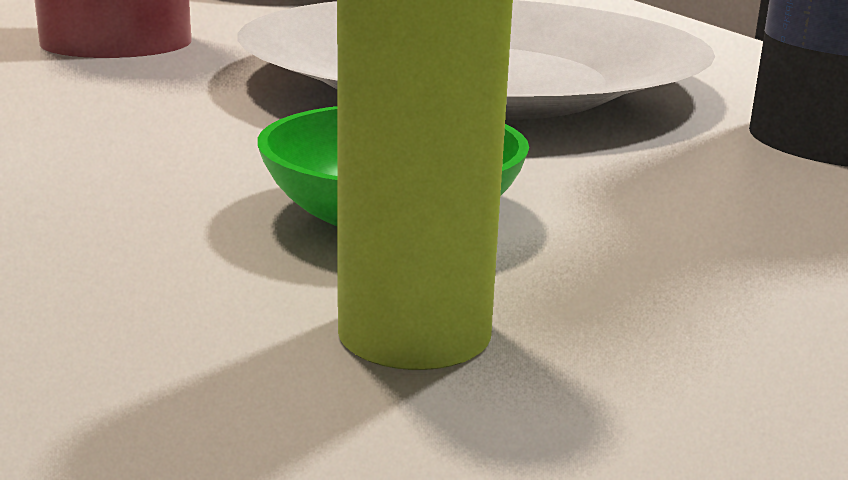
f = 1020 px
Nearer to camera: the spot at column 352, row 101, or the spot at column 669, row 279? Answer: The spot at column 352, row 101.
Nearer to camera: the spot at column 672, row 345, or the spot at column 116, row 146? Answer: The spot at column 672, row 345.
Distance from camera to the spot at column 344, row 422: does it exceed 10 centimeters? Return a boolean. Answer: True
